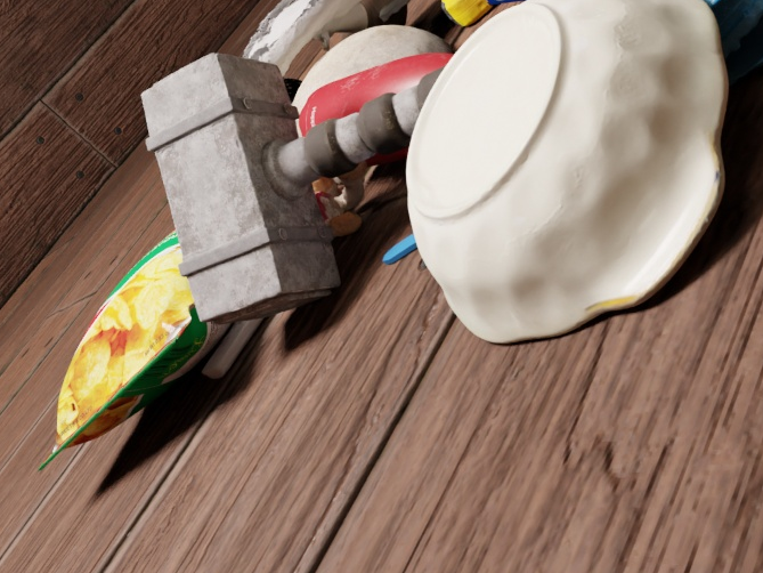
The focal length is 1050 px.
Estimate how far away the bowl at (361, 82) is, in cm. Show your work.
Endpoints: (293, 104), (439, 37)
Physical size ≈ 14.6 cm
Size in pixels = √((439 − 293)² + (104 − 37)²) = 161 px
Distance from the camera = focal length × physical size ÷ size in pixels = 1050 × 14.6 ÷ 161 = 95.2 cm
